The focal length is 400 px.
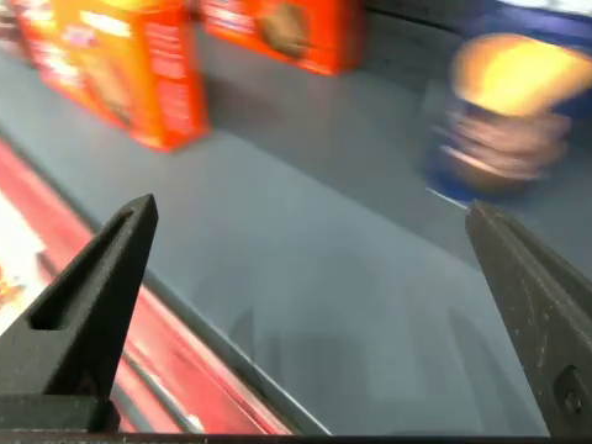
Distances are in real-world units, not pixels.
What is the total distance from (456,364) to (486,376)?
0.013 meters

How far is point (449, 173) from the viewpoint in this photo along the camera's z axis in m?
0.266

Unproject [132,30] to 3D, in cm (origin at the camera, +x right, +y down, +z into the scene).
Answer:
(-10.2, -11.9, 24.8)

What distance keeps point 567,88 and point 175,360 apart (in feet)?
0.814

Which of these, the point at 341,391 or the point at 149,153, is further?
the point at 149,153

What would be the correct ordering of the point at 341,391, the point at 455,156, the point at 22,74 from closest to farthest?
the point at 341,391 < the point at 455,156 < the point at 22,74

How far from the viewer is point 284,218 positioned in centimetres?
25.2

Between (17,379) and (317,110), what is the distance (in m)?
0.305

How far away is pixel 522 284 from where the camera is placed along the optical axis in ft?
0.316

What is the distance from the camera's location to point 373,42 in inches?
15.87

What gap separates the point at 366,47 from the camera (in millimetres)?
410

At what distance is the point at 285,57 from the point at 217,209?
0.233 m

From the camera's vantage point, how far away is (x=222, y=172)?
283 millimetres

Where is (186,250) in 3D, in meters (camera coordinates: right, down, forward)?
(-0.064, 0.017, 0.236)

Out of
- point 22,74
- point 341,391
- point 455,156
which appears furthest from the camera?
point 22,74

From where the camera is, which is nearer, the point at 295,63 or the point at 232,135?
the point at 232,135

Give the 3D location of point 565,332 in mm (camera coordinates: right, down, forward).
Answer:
(54, 22, 82)

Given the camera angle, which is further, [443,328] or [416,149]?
[416,149]

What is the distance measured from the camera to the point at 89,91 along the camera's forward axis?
0.324 meters

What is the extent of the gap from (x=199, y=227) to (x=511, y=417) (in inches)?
7.37

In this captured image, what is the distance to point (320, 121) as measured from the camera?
1.071 feet

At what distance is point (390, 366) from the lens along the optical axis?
0.193m

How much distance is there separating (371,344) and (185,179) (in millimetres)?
164
